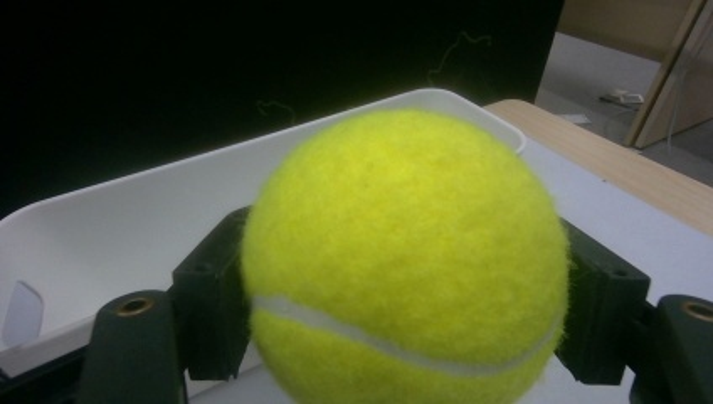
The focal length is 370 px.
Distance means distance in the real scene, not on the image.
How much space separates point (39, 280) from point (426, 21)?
3.842 ft

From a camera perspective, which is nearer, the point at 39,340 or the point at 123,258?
the point at 39,340

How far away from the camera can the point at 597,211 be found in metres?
0.30

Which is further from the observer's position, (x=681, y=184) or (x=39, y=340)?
(x=681, y=184)

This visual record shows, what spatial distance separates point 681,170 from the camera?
4.599ft

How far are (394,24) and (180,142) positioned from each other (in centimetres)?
70.5

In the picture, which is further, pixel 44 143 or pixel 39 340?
pixel 44 143

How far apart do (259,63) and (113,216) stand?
863mm

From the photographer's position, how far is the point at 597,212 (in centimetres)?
29.8

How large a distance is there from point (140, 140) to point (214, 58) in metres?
0.30

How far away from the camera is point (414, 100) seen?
0.26 metres

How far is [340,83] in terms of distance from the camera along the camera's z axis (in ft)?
3.67

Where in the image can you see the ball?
[404, 260]

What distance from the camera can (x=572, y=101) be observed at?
1.90 metres

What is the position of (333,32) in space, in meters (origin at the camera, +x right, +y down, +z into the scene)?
(-0.059, -0.474, 1.013)

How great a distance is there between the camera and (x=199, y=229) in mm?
240

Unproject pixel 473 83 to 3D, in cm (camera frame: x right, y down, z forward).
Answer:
(43.8, -44.3, 134.7)

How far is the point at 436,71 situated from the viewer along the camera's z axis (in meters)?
1.26
